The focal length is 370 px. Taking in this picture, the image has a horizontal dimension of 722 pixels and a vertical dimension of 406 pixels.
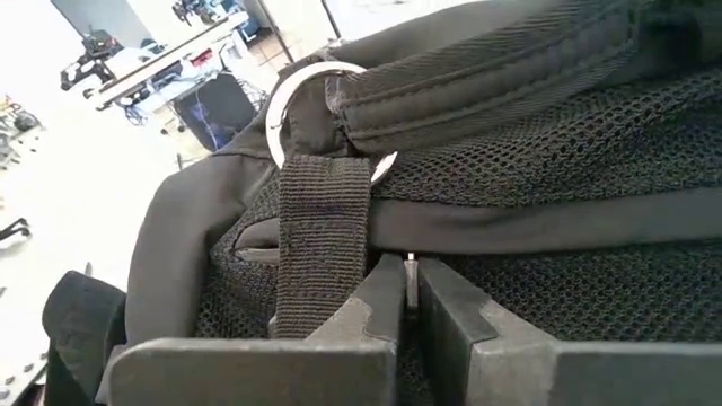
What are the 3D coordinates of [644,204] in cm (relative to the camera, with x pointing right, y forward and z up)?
(8.7, 11.2, 0.1)

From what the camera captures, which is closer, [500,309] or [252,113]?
[500,309]

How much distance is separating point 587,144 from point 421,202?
0.054m

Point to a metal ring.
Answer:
(296,107)

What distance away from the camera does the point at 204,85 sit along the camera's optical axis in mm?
2775

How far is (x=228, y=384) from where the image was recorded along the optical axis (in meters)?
0.035

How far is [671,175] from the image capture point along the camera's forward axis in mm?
113

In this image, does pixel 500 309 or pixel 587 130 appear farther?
pixel 587 130

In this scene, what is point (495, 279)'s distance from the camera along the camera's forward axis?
0.113m

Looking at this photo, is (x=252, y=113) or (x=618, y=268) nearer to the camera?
(x=618, y=268)

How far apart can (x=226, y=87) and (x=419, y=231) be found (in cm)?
308.8

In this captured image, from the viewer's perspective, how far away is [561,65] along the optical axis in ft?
0.372

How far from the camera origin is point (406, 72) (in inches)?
4.71

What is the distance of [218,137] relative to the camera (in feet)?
9.669

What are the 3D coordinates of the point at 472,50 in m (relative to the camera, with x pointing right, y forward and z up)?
(0.034, 0.113, 0.049)

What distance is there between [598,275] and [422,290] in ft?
0.220

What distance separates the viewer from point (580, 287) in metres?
0.110

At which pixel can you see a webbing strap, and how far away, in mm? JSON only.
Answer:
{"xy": [322, 236], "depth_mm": 120}

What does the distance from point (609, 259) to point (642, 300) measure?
0.049 ft
